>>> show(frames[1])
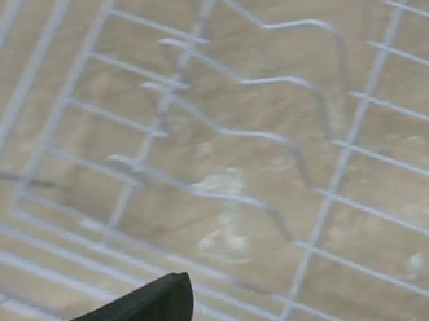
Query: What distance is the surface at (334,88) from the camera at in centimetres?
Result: 33.8 cm.
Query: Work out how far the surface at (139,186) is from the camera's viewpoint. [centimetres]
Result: 36.6 cm.
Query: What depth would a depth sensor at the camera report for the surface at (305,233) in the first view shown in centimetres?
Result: 33.2 cm.
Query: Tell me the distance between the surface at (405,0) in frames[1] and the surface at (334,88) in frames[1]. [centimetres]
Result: 7.2 cm.
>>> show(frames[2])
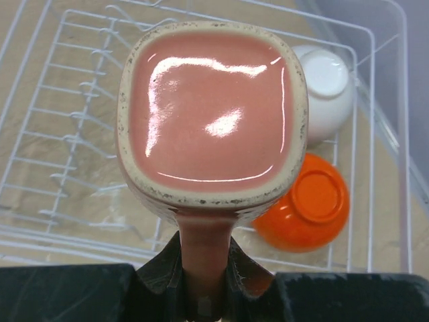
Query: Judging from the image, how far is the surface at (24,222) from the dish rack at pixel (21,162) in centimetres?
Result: 7.1 cm.
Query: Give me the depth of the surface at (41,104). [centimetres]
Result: 35.4 cm.
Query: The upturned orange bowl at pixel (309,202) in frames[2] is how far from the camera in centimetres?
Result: 26.9 cm.
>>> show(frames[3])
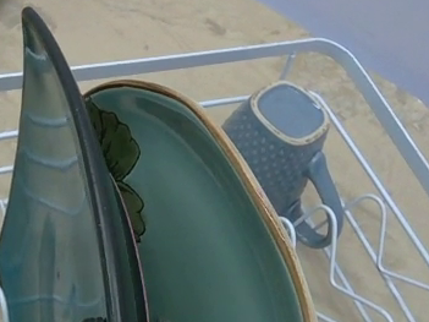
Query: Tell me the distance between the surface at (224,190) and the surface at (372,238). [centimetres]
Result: 29.3 cm.
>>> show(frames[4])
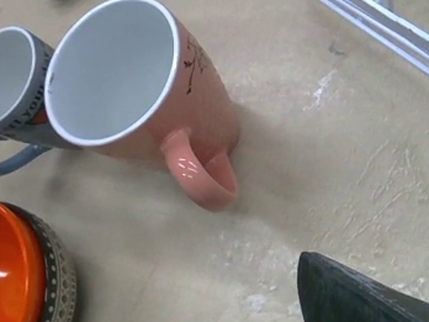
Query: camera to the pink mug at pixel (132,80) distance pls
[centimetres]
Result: 31.2 cm.
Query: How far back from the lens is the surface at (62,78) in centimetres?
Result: 28.0 cm.
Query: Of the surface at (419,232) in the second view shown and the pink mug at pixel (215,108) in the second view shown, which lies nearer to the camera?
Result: The pink mug at pixel (215,108) in the second view shown.
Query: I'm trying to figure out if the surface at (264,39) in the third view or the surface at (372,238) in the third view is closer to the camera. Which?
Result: The surface at (372,238) in the third view.
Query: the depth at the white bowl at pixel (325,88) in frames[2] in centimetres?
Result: 29.5 cm.
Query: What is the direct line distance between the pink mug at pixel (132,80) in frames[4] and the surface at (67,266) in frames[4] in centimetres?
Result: 11.7 cm.
